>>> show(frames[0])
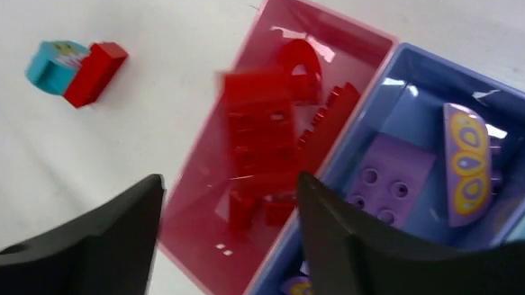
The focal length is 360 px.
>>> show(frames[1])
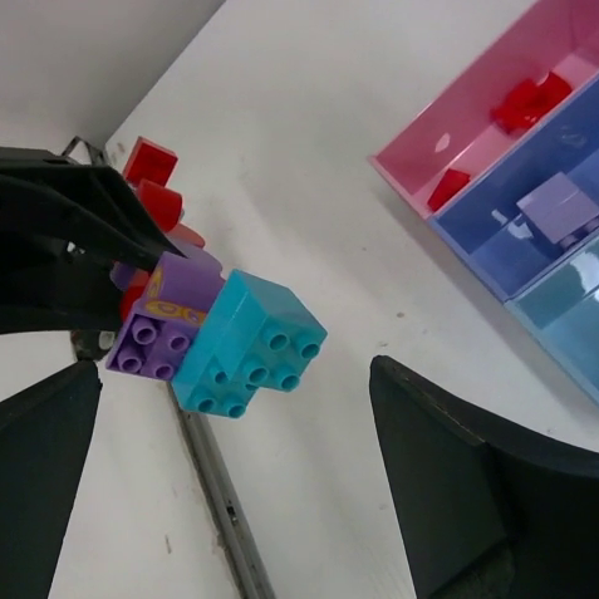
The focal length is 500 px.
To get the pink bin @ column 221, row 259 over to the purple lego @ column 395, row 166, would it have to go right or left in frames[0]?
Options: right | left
right
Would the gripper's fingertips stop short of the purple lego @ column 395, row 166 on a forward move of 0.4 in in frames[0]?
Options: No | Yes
Yes
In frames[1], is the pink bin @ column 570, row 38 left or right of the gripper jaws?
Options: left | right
right
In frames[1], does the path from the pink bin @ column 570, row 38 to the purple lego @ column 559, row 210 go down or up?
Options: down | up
down
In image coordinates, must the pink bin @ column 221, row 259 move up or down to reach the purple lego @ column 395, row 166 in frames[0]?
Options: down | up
up
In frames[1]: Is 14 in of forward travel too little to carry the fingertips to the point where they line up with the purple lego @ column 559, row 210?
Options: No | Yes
No
